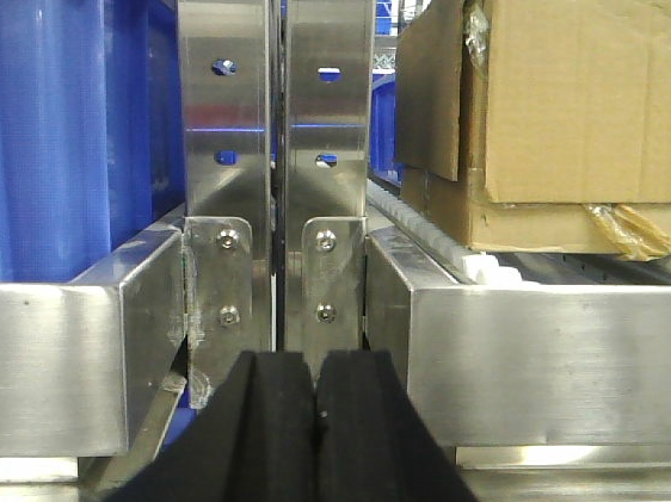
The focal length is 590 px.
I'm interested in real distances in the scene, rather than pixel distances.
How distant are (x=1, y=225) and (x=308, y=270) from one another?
0.17 metres

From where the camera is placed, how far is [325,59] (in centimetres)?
31.4

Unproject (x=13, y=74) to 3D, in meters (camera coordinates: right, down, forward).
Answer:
(-0.131, -0.072, 0.233)

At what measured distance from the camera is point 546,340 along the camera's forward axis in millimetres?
247

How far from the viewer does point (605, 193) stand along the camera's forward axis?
32.0 centimetres

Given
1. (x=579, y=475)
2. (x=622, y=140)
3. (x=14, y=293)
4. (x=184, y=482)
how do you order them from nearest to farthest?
1. (x=184, y=482)
2. (x=14, y=293)
3. (x=579, y=475)
4. (x=622, y=140)

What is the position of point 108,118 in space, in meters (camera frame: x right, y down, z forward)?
(-0.112, -0.065, 0.285)

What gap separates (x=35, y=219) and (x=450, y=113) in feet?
0.75

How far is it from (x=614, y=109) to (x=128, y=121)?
0.975 ft

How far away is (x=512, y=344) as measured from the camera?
24.3 centimetres

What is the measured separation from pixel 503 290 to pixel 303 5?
175mm

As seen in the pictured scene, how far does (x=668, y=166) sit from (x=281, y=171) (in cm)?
22.3

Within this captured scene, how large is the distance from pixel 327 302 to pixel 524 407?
140mm

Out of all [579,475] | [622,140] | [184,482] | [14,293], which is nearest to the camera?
[184,482]

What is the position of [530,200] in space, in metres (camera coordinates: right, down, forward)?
(0.099, -0.026, 0.307)

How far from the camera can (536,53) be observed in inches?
14.80

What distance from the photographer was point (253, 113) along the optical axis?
12.18 inches

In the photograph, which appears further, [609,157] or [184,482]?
[609,157]

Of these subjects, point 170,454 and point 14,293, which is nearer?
point 170,454

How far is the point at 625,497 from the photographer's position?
0.27 m

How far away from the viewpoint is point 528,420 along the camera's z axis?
242mm

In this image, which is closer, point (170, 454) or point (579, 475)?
point (170, 454)

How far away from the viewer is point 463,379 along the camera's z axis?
240mm
